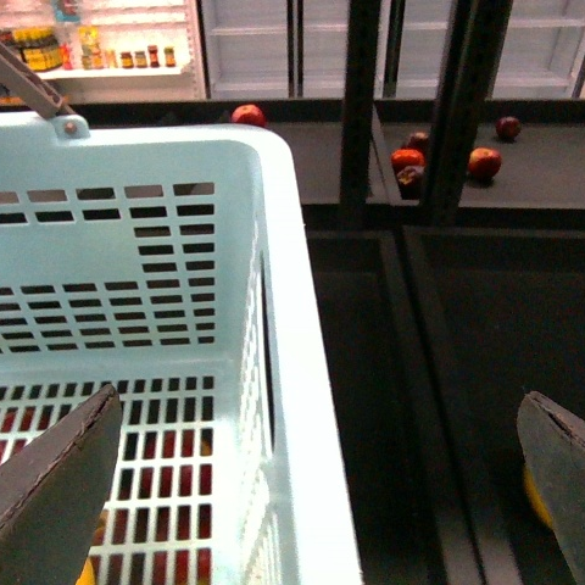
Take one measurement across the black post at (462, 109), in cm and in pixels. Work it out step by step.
Actual size ≈ 6.7 cm
Edges: (435, 104), (481, 114)
Size in the image = √((481 - 435)² + (114 - 104)²) = 47 px
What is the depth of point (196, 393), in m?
0.363
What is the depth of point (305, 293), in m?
0.188
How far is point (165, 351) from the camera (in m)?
0.375
